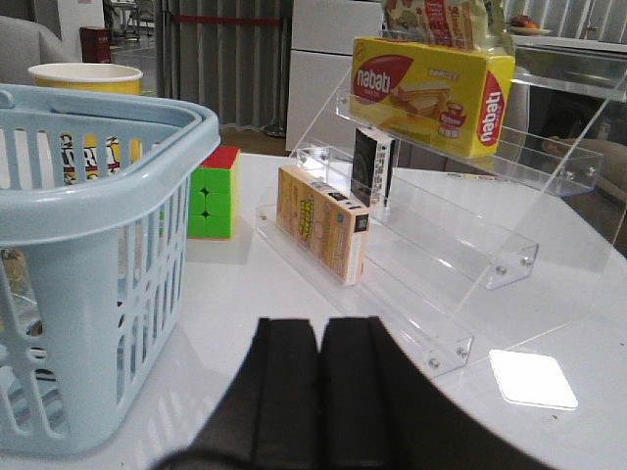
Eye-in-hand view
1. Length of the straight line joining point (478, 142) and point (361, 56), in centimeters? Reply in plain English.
18.8cm
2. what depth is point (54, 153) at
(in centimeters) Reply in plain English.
It's about 39.6cm away.
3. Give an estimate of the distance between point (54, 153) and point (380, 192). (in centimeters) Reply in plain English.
The distance is about 30.3cm.
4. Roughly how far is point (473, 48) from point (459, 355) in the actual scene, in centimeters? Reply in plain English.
29.2cm or so.
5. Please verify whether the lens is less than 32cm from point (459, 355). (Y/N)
N
